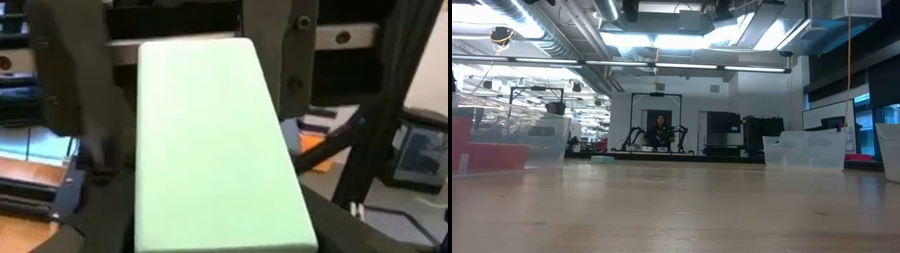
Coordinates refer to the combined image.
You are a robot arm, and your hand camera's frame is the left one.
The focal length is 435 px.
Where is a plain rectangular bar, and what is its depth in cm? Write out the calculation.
Position in the image: (215, 179)
Endpoints: (136, 194), (301, 194)
Apparent size = 301 - 136 = 165 px
True size ≈ 3.2 cm
Distance = focal length × true size / apparent size = 435 × 3.2 / 165 = 8.4 cm
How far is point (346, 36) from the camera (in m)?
0.18
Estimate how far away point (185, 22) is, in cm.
17.5
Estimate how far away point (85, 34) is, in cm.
15.4
